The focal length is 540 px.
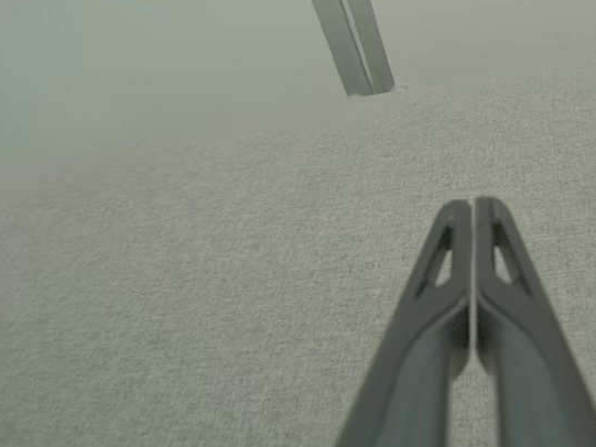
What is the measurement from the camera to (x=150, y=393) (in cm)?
27.7

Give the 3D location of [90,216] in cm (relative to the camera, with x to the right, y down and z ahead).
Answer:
(-14.1, -0.7, 44.2)

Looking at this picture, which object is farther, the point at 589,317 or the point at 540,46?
the point at 540,46

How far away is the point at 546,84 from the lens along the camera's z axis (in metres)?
0.378

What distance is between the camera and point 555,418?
0.058 m

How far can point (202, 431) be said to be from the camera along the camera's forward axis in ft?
0.819

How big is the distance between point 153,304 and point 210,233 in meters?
0.055

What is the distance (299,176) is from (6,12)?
28.54 inches

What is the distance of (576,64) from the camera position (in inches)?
15.49

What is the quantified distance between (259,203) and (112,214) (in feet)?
0.395

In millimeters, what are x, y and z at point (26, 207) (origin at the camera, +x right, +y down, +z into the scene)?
(-206, -15, 501)

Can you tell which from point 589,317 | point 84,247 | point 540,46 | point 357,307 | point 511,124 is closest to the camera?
point 589,317

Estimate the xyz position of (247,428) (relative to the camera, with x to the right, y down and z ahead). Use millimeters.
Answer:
(-18, 82, 241)

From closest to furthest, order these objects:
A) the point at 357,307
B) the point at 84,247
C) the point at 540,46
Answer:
the point at 357,307
the point at 84,247
the point at 540,46

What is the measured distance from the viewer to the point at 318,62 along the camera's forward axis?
801 mm

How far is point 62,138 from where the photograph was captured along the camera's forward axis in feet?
3.355

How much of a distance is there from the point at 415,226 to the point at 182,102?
69.2cm

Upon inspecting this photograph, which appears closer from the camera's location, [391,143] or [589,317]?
[589,317]

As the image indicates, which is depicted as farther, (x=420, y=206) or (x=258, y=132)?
(x=258, y=132)

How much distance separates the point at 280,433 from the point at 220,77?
0.709 metres

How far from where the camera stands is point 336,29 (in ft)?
2.499

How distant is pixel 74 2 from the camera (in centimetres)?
85.6

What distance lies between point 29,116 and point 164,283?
2.602ft
